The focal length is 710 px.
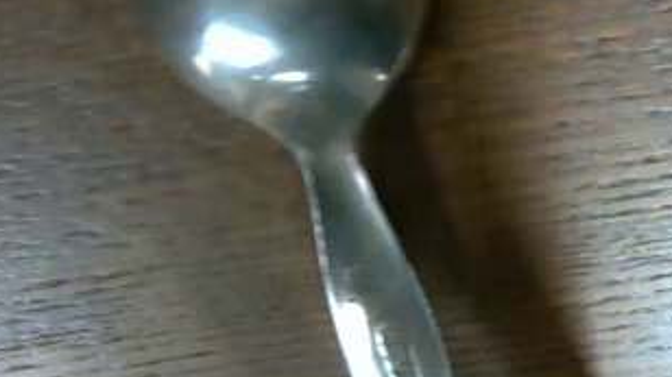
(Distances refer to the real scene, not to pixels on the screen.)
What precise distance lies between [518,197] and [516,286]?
0.039ft

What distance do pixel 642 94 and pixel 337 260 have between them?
3.7 cm

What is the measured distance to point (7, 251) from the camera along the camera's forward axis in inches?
3.50

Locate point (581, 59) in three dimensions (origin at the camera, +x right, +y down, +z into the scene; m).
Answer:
(0.024, -0.013, 0.067)

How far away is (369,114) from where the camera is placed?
0.233 ft

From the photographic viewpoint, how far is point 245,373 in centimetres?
9.3

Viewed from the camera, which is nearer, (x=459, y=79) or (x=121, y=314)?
(x=459, y=79)

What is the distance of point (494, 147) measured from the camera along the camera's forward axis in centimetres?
7.3

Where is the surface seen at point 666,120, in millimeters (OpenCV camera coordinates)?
(34, -7, 68)

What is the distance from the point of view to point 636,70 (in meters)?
0.066

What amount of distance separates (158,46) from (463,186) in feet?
0.109

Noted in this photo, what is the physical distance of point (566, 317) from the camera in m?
0.082

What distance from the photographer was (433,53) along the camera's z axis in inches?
2.73

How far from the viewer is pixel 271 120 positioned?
69mm

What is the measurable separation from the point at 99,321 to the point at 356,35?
0.051 metres

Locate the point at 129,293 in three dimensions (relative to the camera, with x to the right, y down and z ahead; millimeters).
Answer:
(-24, 12, 89)

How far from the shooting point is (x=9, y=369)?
0.322ft

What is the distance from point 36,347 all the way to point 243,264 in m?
0.030

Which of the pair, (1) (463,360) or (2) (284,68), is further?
(1) (463,360)

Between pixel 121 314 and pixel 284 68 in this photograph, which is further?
pixel 121 314
